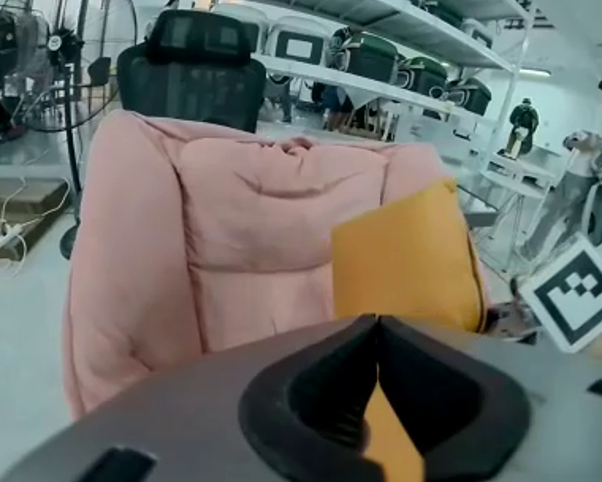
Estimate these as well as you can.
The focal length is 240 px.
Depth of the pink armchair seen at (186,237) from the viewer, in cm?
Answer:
Roughly 38.7 cm
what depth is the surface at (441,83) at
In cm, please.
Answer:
Roughly 111.5 cm
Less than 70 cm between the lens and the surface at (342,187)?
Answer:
Yep
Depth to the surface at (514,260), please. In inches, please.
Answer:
Roughly 61.7 in
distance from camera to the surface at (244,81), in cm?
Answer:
Roughly 80.9 cm
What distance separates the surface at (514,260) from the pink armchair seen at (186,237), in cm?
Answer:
Roughly 232.7 cm
